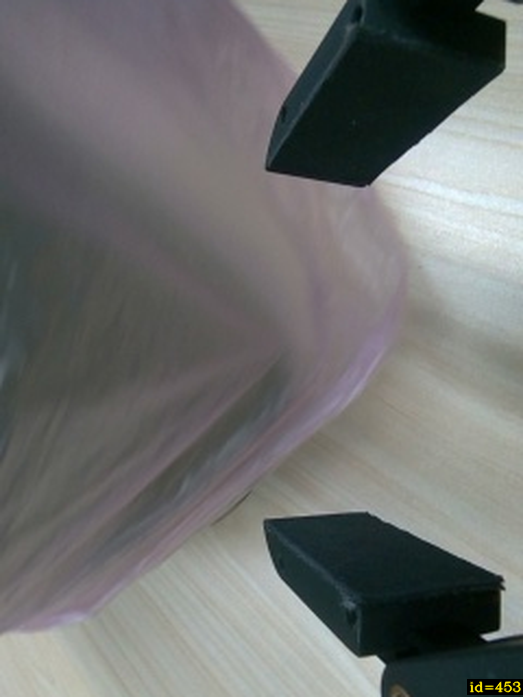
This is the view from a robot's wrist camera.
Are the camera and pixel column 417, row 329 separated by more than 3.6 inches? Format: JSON {"estimate": true}
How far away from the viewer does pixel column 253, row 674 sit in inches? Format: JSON {"estimate_in": 7.9}
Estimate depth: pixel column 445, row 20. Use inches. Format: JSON {"estimate_in": 2.9}
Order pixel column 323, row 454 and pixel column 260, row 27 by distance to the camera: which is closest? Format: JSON {"estimate": "pixel column 323, row 454"}
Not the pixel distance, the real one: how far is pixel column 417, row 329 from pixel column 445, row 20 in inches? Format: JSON {"estimate_in": 4.8}
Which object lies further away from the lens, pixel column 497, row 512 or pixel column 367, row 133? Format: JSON {"estimate": "pixel column 497, row 512"}
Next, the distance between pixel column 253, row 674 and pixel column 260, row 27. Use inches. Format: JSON {"estimate_in": 12.3}
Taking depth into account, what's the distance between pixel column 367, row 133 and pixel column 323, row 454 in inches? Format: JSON {"estimate_in": 5.4}
